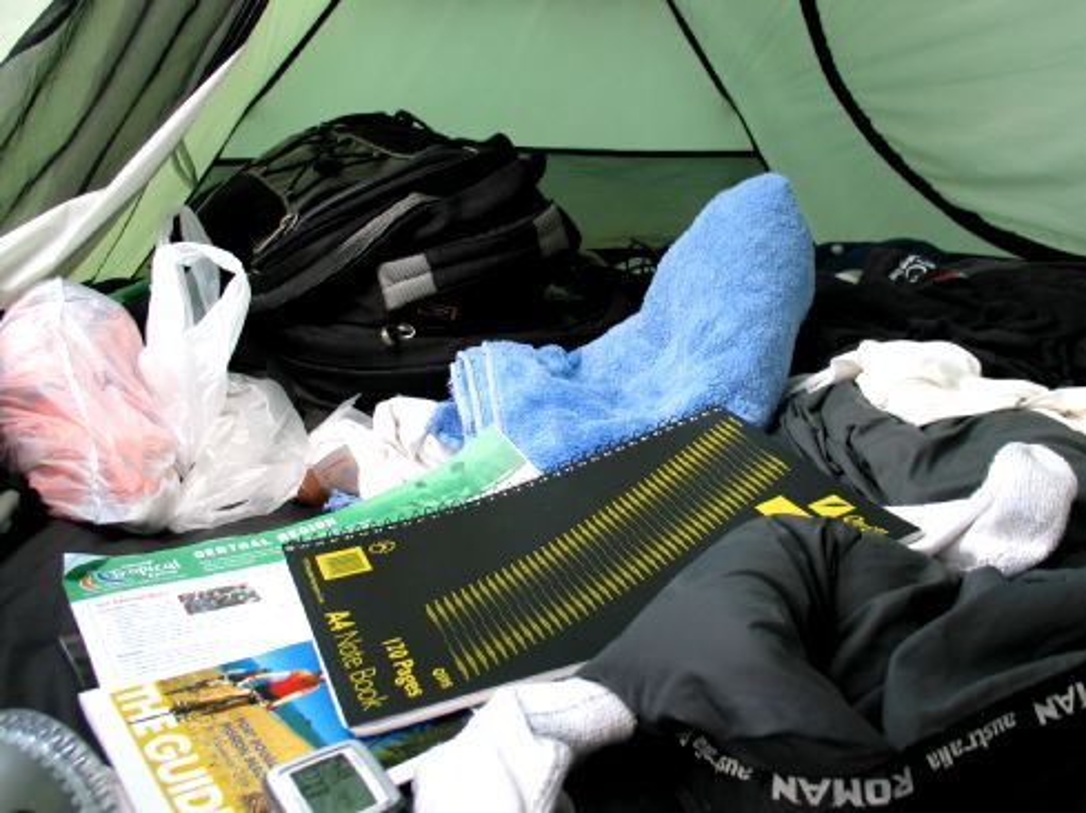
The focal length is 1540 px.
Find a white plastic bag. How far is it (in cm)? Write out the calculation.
Position in the image: (209, 396)
Endpoints: (183, 212), (247, 516)
Size in the image = sqrt((247 - 183)**2 + (516 - 212)**2) = 311 px
Physical size ~ 19.1 cm
Depth = focal length * physical size / size in the image = 1540 * 19.1 / 311 = 94.6 cm
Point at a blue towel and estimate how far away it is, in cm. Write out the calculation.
Position in the image: (656, 347)
Endpoints: (451, 445), (811, 254)
Size in the image = sqrt((811 - 451)**2 + (445 - 254)**2) = 408 px
Physical size ~ 25.8 cm
Depth = focal length * physical size / size in the image = 1540 * 25.8 / 408 = 97.4 cm
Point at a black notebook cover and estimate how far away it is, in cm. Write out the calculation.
Position in the image: (538, 567)
Endpoints: (320, 651), (809, 465)
Size in the image = sqrt((809 - 320)**2 + (651 - 465)**2) = 523 px
Physical size ~ 27.1 cm
Depth = focal length * physical size / size in the image = 1540 * 27.1 / 523 = 79.8 cm
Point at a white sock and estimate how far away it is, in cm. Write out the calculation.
Position in the image: (1000, 514)
Endpoints: (913, 549), (1076, 478)
Size in the image = sqrt((1076 - 913)**2 + (549 - 478)**2) = 178 px
Physical size ~ 8.6 cm
Depth = focal length * physical size / size in the image = 1540 * 8.6 / 178 = 74.4 cm
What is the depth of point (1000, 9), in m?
1.11
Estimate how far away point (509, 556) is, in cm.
80.6
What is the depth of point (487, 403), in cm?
94.3
